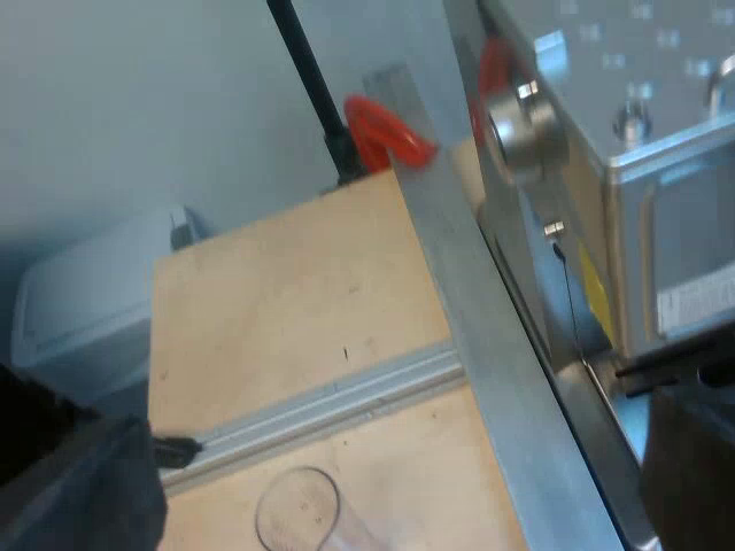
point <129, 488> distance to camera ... 0.108 m
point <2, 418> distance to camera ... 0.846 m
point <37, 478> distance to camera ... 0.094 m
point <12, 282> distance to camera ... 1.365 m
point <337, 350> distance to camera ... 0.602 m
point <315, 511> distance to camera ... 0.423 m
